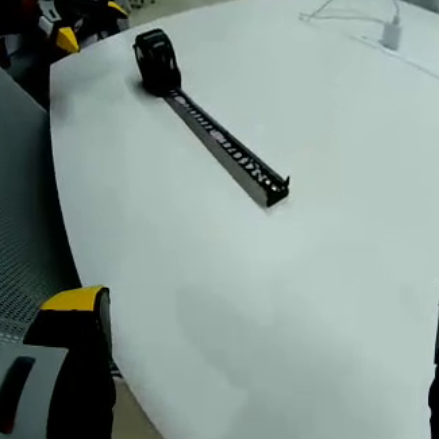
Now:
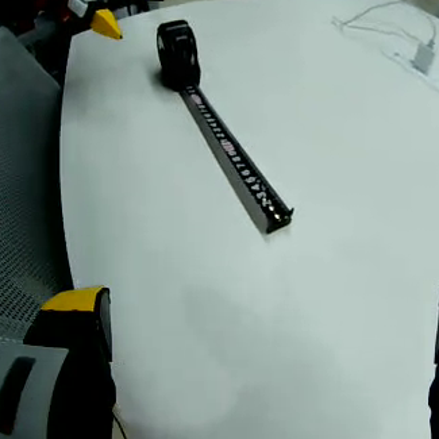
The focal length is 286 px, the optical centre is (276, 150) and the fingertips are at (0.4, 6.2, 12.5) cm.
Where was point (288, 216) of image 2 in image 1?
[285, 186]
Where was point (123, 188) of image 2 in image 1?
[120, 187]
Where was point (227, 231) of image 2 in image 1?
[224, 213]
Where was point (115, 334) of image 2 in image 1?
[116, 335]
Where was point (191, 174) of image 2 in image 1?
[184, 165]
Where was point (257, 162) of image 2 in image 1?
[246, 145]
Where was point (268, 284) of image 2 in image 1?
[269, 262]
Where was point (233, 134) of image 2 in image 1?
[220, 124]
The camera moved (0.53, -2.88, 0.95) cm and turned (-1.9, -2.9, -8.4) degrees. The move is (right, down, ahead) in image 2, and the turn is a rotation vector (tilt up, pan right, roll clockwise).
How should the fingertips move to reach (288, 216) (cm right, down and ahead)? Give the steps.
Match in image 1: (285, 186)
Lens distortion: small
With the camera's turn undone = (285, 186) rotated by (1.9, 2.9, 8.4) degrees = (295, 178)
Disparity in y = 178 - 216 = -38 px
Pixels from centre = 178 - 150 = 28 px
Depth = (focal length · move down - pixels from centre · move ahead) / disparity = (286 · (-2.88) - 28 · 0.95) / (-38) = (-823.68 - 26.6) / (-38) = -850.28 / (-38) = 22.4 cm
Right of the camera = (x - centre x) · depth / focal length = (288 - 276) · 22.4 / 286 = 0.9 cm
Down from the camera = (y - centre y) · depth / focal length = (216 - 150) · 22.4 / 286 = 5.2 cm
Offset = (right, down, depth) - fingertips = (0.9, 5.2, 22.4) - (0.4, 6.2, 12.5) = (0.5, -1.0, 9.9) cm
Between the fingers? no
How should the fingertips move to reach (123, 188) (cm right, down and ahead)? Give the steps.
Match in image 1: (120, 187)
Lens distortion: too large to triangulate
Estimated depth ≈ 23.9 cm
Right of the camera ≈ -14.3 cm
Down from the camera ≈ 3.5 cm
Offset = (right, down, depth) - fingertips = (-14.3, 3.5, 23.9) - (0.4, 6.2, 12.5) = (-14.7, -2.7, 11.4) cm
Between the fingers? no
